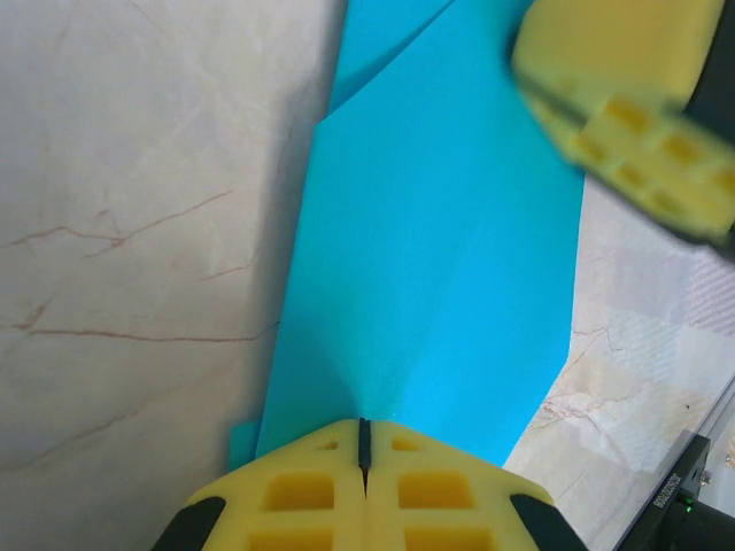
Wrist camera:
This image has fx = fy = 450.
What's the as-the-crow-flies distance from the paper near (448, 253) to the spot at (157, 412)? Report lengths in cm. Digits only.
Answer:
6.4
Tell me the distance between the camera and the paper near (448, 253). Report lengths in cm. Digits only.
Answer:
9.9
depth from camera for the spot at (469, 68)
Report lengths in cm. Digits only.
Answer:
9.2
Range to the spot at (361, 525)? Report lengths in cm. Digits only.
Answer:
5.6
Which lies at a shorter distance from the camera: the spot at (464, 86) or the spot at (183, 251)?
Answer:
spot at (183, 251)
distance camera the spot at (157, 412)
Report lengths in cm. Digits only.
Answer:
6.5
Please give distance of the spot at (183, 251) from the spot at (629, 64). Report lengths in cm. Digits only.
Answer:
8.0
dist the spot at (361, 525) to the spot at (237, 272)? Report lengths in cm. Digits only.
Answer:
3.9
